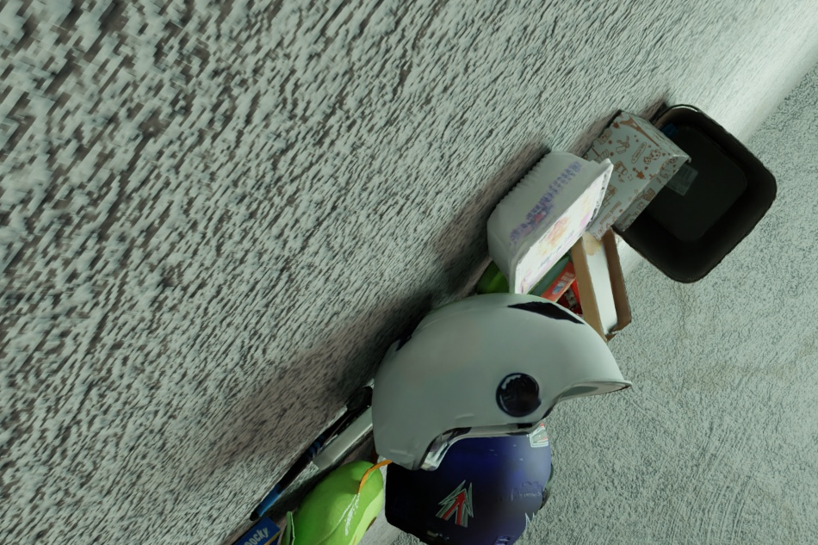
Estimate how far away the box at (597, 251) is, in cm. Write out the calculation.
Endpoints: (651, 123), (581, 314)
Physical size ≈ 24.6 cm
Apparent size = sqrt((651 - 581)^2 + (314 - 123)^2) = 203 px
Focal length ≈ 790 px
Depth = focal length * physical size / apparent size = 790 * 24.6 / 203 = 95.7 cm
